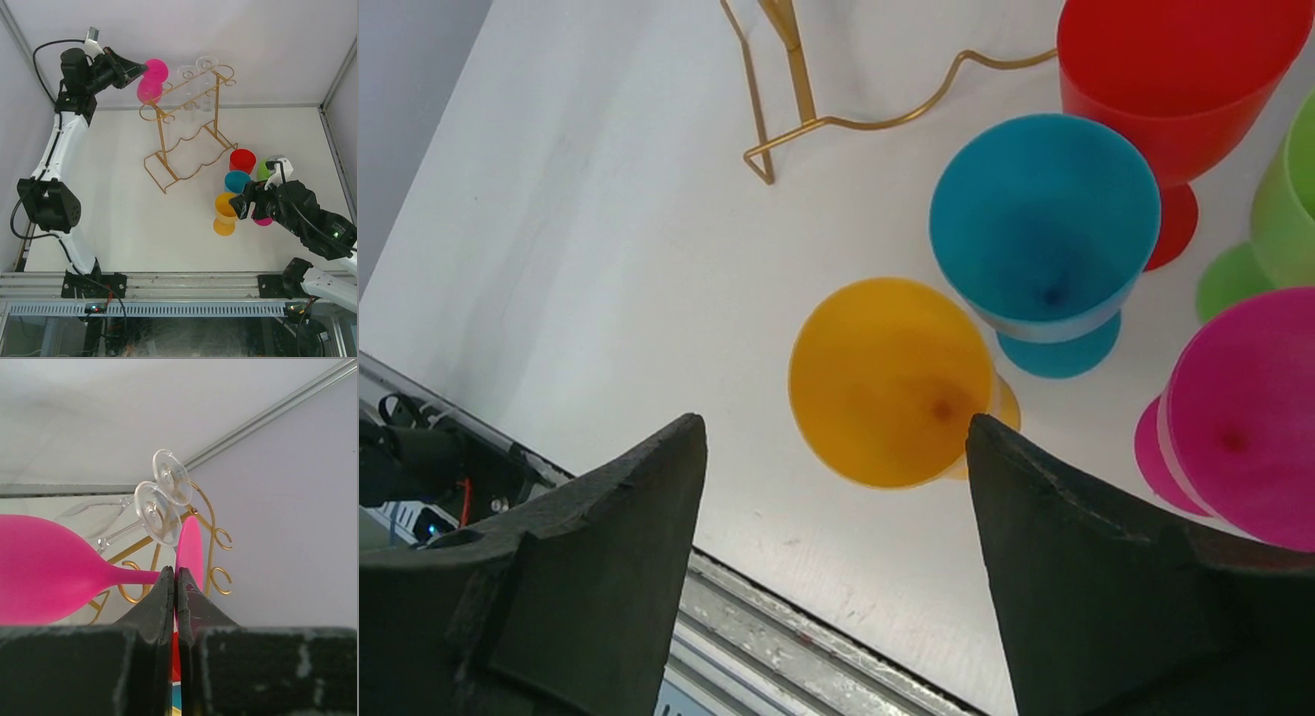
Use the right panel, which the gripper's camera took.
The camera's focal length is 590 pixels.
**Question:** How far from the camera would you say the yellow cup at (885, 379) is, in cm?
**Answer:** Roughly 29.0 cm.

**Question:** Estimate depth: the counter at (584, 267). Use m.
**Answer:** Close to 0.522 m.

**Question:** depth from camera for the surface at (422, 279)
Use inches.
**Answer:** It's 23.8 in away.

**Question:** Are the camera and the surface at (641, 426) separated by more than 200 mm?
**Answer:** yep

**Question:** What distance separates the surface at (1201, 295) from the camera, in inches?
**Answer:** I'd say 13.4 in.

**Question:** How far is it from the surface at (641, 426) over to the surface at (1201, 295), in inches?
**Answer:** My estimate is 15.8 in.

